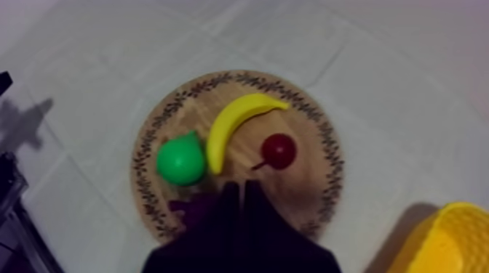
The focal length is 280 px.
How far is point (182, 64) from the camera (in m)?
0.474
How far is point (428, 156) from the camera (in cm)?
39.9
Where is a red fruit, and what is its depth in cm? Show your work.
Location: (279, 149)
Endpoints: (261, 151), (296, 151)
Apparent size = 296 - 261 = 35 px
True size ≈ 4.6 cm
Depth = focal length * true size / apparent size = 280 * 4.6 / 35 = 36.8 cm
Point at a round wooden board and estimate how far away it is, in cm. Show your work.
Location: (301, 186)
Endpoints: (132, 159), (340, 153)
Apparent size = sqrt((340 - 132)^2 + (159 - 153)^2) = 208 px
True size ≈ 30.4 cm
Depth = focal length * true size / apparent size = 280 * 30.4 / 208 = 40.9 cm
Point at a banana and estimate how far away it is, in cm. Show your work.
Location: (252, 104)
Endpoints: (206, 155), (268, 95)
Apparent size = sqrt((268 - 206)^2 + (155 - 95)^2) = 86 px
True size ≈ 12.5 cm
Depth = focal length * true size / apparent size = 280 * 12.5 / 86 = 40.7 cm
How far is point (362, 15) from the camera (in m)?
0.517
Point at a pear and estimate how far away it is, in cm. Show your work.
Location: (180, 158)
Endpoints: (171, 139), (190, 184)
Apparent size = sqrt((190 - 171)^2 + (184 - 139)^2) = 49 px
True size ≈ 6.4 cm
Depth = focal length * true size / apparent size = 280 * 6.4 / 49 = 36.6 cm
